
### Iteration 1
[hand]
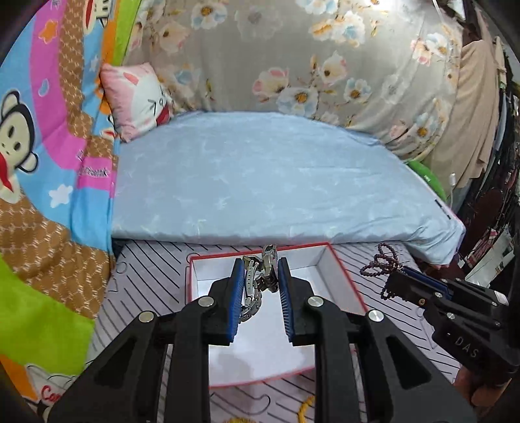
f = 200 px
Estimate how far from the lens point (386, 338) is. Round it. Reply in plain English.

Roughly 0.05 meters from the viewpoint.

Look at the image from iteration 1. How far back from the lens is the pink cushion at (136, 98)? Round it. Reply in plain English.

0.58 meters.


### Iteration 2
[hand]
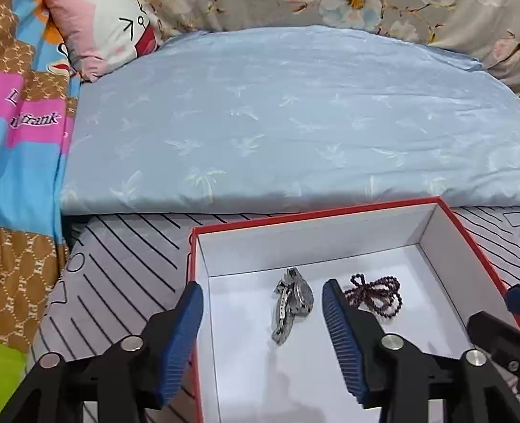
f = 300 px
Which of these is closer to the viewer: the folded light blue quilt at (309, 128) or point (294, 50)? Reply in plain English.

Closer: the folded light blue quilt at (309, 128)

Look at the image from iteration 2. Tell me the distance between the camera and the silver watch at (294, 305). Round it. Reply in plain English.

Its depth is about 0.23 meters.

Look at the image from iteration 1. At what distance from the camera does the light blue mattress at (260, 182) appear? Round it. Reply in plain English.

0.49 meters from the camera.

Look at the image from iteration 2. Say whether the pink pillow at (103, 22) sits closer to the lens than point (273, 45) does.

Yes.

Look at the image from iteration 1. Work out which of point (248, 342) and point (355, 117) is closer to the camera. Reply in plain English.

I'd say point (248, 342).

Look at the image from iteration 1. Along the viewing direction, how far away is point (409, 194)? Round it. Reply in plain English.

Maybe 0.62 meters.

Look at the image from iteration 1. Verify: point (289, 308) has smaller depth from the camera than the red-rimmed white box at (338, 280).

Yes.

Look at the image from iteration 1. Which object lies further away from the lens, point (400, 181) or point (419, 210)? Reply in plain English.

Point (400, 181).

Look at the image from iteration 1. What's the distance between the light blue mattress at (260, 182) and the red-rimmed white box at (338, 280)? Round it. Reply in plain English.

~0.30 meters

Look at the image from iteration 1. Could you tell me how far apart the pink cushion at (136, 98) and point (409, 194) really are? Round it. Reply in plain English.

Estimated: 1.12 meters.

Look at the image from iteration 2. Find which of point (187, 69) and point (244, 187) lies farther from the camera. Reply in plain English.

It would be point (187, 69).

